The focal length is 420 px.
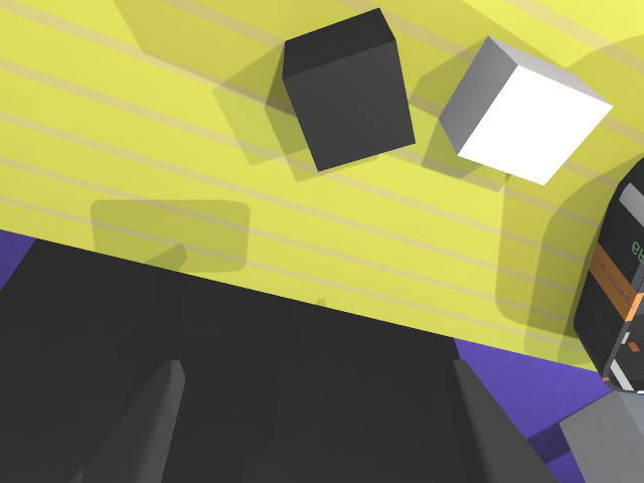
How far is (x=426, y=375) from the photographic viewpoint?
2.553 feet

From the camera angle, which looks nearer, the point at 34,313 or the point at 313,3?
the point at 313,3

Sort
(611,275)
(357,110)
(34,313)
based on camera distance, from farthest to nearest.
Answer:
(34,313) → (611,275) → (357,110)

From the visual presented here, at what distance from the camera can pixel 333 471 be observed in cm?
58.7

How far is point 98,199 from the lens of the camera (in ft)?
0.785

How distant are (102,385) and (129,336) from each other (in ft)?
0.259

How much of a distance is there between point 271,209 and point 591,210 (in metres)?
0.194

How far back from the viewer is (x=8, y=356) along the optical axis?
527 millimetres

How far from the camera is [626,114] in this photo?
0.216 m

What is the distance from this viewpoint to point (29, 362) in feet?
1.744

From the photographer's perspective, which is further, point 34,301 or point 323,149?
point 34,301

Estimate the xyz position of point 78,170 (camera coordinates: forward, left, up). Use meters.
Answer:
(0.226, 0.129, 0.038)

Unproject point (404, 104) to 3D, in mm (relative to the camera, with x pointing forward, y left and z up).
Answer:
(163, -31, 53)

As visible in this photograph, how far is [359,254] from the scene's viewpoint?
276 mm

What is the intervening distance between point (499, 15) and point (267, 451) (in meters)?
0.563

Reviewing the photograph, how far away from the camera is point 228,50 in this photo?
0.188m

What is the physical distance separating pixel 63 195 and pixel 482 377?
1989mm
